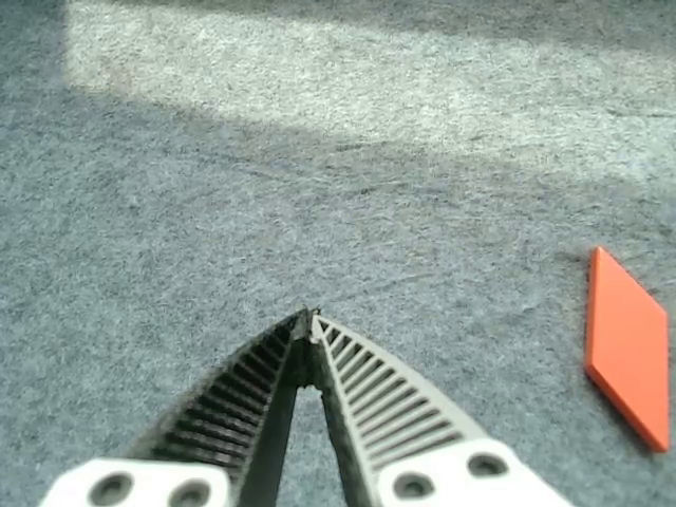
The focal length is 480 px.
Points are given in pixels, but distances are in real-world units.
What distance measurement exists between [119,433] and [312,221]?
0.372 feet

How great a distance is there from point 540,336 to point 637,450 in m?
0.048

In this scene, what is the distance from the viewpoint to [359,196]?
0.705 feet

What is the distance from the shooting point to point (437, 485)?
0.071 m

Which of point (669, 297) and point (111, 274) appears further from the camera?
point (111, 274)

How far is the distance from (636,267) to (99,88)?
0.273 m

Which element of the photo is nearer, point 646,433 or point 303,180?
point 646,433

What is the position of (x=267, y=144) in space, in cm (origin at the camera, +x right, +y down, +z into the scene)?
(-3.4, -5.3, 23.3)

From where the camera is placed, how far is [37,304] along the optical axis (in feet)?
0.682

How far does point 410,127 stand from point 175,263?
4.94 inches

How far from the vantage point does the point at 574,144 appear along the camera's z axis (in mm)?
216

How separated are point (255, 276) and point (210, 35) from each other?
0.151m

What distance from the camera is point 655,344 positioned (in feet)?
0.550

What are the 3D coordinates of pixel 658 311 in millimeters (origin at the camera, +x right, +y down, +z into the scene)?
(116, 21, 172)

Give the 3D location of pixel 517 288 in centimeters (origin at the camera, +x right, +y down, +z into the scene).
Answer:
(7.2, 1.4, 19.0)

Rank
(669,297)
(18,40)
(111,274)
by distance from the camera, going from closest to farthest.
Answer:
(669,297) < (111,274) < (18,40)

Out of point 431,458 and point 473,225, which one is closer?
point 431,458

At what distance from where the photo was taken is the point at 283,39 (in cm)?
26.2

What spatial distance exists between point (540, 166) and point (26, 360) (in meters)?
0.234

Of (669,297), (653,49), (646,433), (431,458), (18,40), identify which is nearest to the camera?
(431,458)

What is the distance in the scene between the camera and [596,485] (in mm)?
160

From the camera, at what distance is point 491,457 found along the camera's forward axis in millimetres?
76

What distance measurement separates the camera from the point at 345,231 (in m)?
0.208
